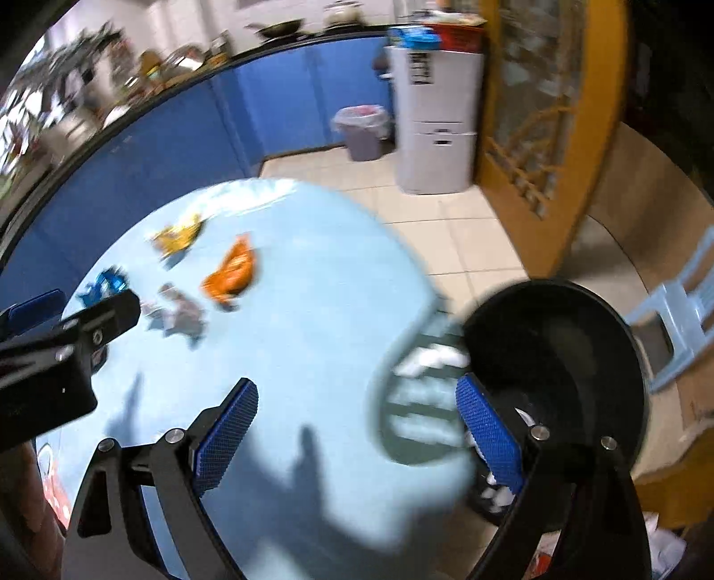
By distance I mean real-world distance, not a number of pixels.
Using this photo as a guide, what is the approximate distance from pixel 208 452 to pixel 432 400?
4.81 inches

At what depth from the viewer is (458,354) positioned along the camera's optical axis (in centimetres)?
16.2

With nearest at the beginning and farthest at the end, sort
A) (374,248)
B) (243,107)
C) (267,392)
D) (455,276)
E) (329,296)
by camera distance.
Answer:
(267,392) → (329,296) → (374,248) → (455,276) → (243,107)

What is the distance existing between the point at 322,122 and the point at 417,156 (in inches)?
30.66

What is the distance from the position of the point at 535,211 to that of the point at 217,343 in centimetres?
98.9

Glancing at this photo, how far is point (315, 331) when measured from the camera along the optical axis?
18.3cm

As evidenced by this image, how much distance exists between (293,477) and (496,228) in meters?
1.182

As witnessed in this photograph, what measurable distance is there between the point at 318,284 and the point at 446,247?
0.904 metres

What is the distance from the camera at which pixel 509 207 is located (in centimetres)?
93.2

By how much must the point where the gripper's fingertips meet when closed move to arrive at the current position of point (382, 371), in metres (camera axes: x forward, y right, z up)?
(0.033, 0.014, -0.005)

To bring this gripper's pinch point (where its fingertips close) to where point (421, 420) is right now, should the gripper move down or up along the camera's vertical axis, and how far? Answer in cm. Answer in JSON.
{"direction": "down", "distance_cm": 3.0}

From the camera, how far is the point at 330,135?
1516 mm

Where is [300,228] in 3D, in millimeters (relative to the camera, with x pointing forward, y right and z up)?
(245, -53, 69)

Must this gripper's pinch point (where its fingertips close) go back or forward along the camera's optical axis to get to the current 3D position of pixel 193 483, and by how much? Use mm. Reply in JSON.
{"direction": "back", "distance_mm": 77}

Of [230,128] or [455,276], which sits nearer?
[455,276]

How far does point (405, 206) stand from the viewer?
3.837 feet

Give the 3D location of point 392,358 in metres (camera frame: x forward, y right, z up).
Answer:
(0.166, 0.022, -0.034)

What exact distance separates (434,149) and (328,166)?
0.694m

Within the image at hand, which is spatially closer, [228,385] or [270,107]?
[228,385]

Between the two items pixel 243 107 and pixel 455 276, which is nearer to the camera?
pixel 455 276

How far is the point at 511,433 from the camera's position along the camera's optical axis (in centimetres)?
6.7

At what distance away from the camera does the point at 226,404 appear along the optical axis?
0.283 feet

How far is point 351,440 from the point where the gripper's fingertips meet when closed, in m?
0.043

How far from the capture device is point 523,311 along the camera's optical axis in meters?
0.232

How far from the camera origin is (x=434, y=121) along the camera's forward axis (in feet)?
2.967

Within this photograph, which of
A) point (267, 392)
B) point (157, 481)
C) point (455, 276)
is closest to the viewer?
point (157, 481)

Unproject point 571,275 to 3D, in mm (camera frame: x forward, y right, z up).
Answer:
(821, 833, 105)
